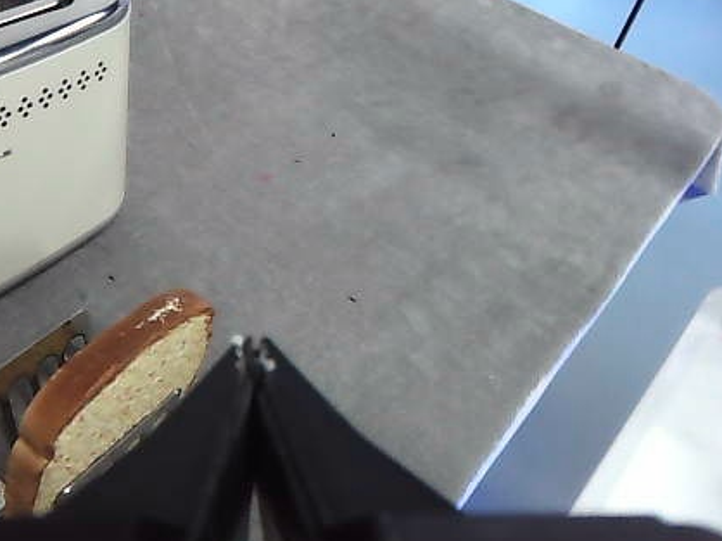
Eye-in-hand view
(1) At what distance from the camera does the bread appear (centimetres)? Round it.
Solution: ~33 centimeters.
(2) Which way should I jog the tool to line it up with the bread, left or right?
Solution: Left.
